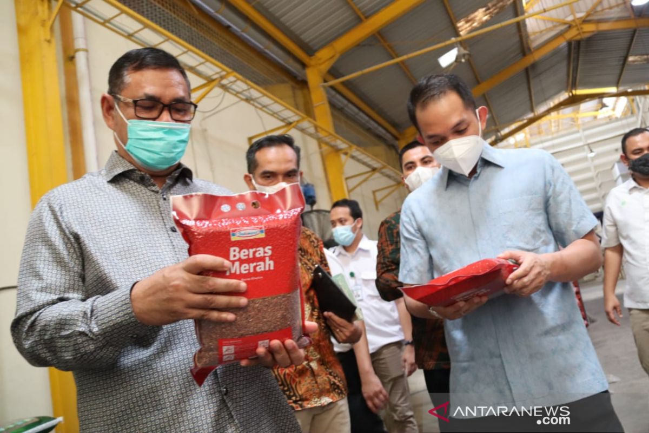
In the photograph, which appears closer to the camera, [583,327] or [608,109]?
[583,327]

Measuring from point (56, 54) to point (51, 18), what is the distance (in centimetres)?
42

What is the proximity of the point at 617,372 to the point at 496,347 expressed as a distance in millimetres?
3795

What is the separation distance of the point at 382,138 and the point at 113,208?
1167 centimetres

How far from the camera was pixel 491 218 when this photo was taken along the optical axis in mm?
1484

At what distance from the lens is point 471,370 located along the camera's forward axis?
1467mm

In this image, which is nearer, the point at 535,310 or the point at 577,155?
the point at 535,310

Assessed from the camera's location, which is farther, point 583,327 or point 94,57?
point 94,57

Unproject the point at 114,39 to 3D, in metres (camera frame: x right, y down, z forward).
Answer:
(-2.10, -1.77, 4.57)

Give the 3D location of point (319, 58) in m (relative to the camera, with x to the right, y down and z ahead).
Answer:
(-0.09, -2.83, 8.17)

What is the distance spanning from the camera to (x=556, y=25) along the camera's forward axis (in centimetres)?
1137

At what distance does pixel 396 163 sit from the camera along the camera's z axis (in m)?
13.3

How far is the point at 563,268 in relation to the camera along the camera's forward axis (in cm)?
132

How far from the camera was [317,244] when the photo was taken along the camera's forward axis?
2.15 metres

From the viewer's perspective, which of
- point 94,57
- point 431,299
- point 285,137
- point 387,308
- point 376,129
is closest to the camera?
point 431,299

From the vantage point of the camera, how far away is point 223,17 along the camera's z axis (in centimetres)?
621

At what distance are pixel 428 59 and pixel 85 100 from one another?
7841 millimetres

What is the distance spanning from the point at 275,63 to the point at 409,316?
5671 mm

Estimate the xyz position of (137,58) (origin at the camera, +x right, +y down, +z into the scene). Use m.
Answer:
(-0.53, -0.45, 1.29)

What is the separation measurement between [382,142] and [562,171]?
11.2m

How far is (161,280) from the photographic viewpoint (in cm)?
86

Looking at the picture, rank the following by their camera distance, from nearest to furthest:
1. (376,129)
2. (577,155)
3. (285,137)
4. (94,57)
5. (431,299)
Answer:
(431,299)
(285,137)
(94,57)
(376,129)
(577,155)

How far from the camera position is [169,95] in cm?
129
